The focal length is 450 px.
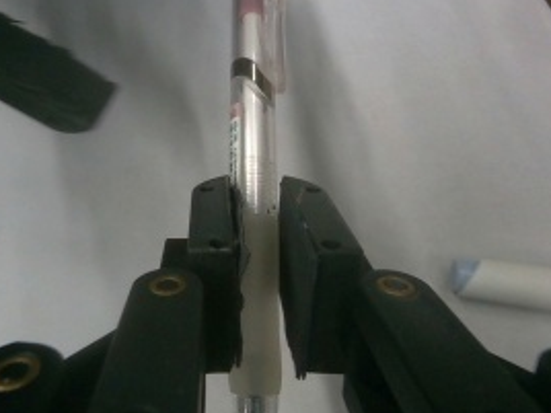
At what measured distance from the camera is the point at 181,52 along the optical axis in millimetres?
187

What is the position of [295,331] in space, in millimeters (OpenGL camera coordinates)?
(3, -23, -82)

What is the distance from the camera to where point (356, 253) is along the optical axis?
2.91 inches

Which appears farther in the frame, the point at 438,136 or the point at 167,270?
the point at 438,136

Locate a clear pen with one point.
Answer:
(255, 79)

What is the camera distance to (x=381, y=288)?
7.3 centimetres

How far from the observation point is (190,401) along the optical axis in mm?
49

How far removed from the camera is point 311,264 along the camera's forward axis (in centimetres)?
7.5

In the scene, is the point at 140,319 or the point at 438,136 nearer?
the point at 140,319

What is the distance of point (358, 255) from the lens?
0.074m

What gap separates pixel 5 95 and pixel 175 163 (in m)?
0.072

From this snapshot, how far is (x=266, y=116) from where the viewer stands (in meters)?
0.092

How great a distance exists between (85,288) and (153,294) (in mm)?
112

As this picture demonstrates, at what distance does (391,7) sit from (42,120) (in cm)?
14.3

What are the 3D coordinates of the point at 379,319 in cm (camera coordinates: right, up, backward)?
(1.4, -1.6, -6.6)

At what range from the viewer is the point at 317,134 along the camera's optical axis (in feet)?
0.571

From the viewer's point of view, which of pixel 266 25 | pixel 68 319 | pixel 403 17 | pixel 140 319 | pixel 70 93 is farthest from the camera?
pixel 403 17

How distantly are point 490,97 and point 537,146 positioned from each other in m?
0.023
